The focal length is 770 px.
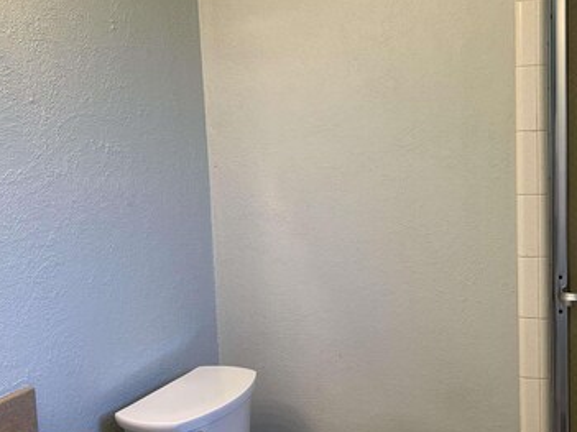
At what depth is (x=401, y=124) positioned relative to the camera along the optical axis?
2.10 metres

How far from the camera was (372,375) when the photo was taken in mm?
2217

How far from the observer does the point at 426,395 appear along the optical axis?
85.0 inches

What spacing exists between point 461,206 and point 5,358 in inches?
46.9

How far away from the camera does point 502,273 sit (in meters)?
2.04

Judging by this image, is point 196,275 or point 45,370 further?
point 196,275

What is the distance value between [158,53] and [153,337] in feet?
2.50

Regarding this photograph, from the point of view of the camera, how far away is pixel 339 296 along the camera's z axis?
7.31 ft

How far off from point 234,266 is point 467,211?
73 centimetres

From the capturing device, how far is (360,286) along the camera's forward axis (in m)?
2.20

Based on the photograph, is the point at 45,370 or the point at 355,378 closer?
the point at 45,370

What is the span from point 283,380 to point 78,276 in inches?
32.5

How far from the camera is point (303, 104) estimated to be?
7.26ft

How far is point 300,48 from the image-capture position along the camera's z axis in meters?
2.20

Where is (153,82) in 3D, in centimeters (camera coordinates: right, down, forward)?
(-36, -35, 207)

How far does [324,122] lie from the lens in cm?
219

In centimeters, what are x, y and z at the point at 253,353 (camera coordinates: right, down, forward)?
(-11, 42, 236)

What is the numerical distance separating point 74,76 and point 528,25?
1.11 m

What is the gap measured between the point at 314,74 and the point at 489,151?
1.75 ft

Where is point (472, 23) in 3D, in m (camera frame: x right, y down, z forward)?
(0.48, -0.50, 2.00)
